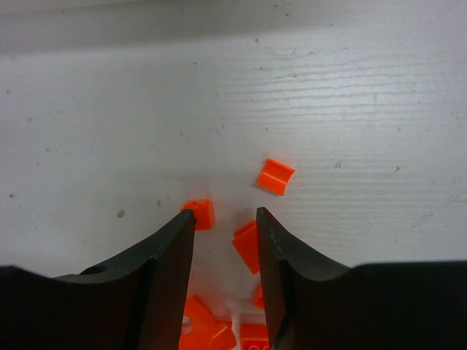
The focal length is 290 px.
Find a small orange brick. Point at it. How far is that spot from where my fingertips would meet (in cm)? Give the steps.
Where the fingertips would meet: at (224, 214), depth ≈ 14.9 cm
Small orange brick: at (203, 208), depth ≈ 16.3 cm
Ahead = object depth - fingertip depth = 16.3 - 14.9 = 1.4 cm
Right of the fingertips ≈ -1.3 cm
Down from the fingertips ≈ -0.2 cm
Straight-line distance = √(ahead² + right² + down²) = √(1.4² + (-1.3)² + (-0.2)²) = 1.9 cm
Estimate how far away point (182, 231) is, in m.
0.11
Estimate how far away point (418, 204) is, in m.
0.16
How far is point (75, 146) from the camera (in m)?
0.17
